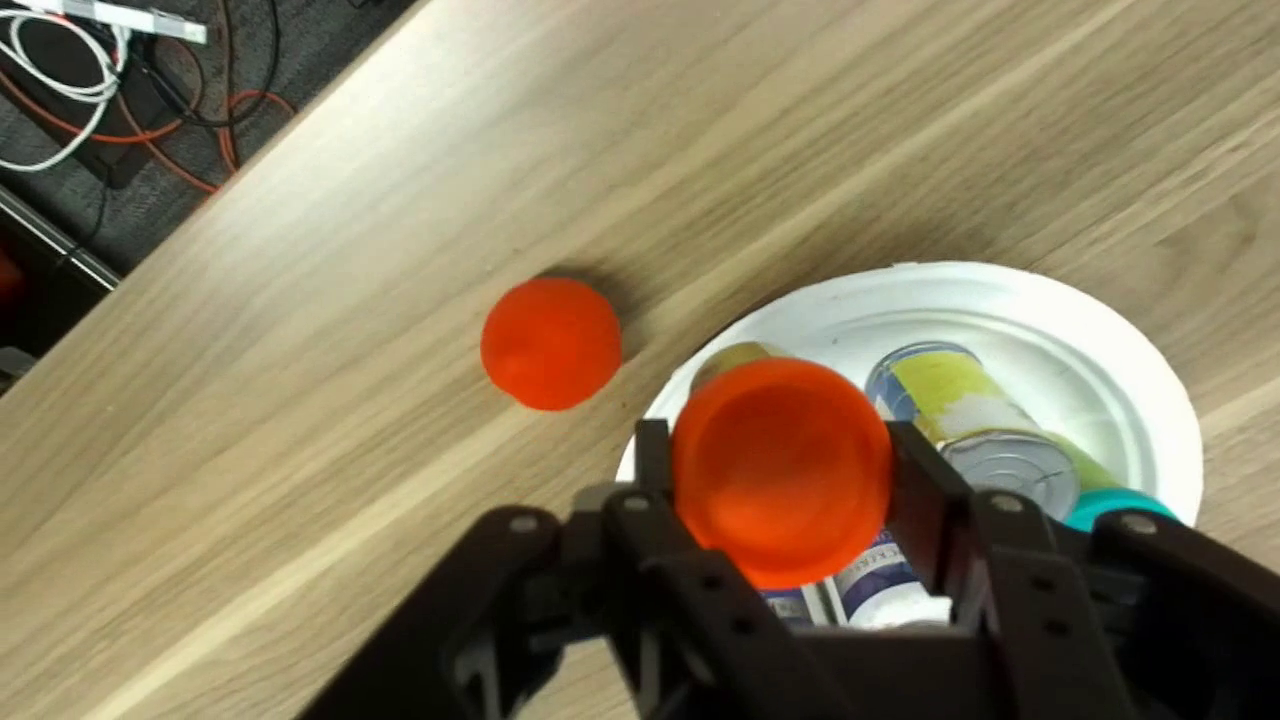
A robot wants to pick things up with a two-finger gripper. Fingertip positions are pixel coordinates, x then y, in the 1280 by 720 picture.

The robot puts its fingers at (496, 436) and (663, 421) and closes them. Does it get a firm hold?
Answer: No

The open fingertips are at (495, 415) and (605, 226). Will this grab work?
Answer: Yes

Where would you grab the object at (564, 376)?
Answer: [[473, 360], [640, 297]]

